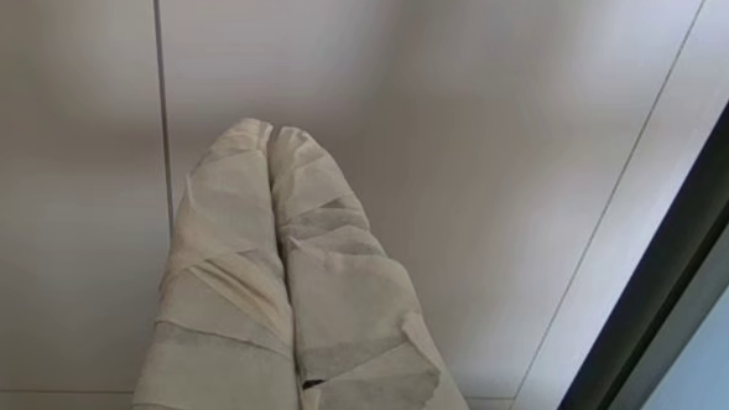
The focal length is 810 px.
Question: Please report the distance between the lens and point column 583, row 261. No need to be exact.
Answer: 0.95 meters

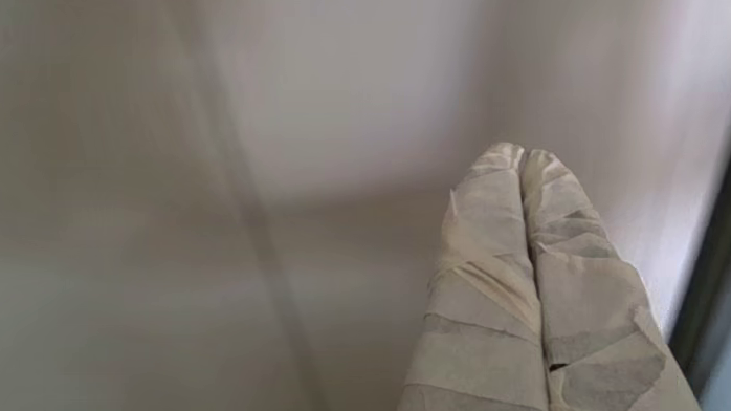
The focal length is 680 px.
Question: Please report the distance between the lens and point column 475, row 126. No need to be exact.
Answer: 0.63 meters

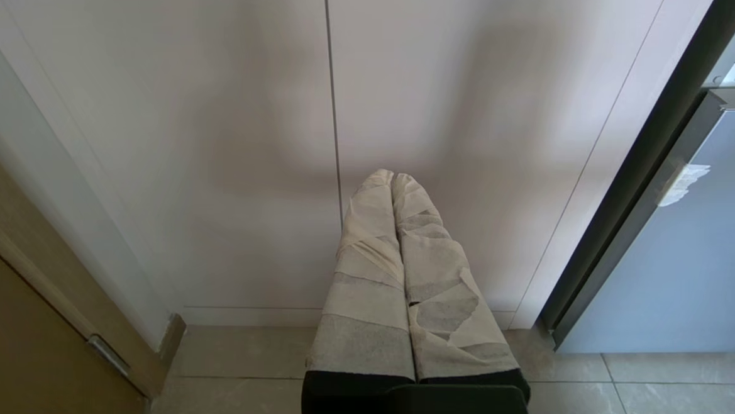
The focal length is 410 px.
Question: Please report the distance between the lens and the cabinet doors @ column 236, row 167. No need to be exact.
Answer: 0.72 meters

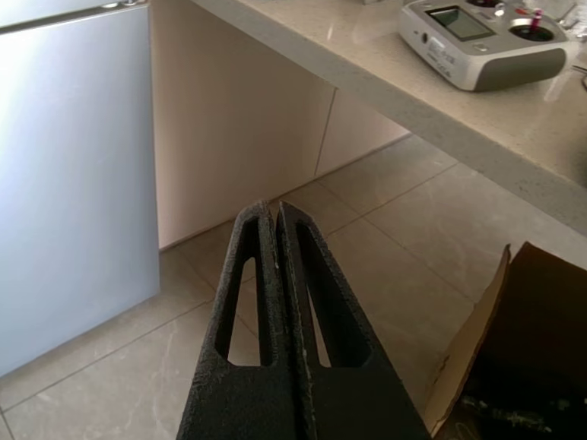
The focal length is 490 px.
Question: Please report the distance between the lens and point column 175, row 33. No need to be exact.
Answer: 0.93 meters

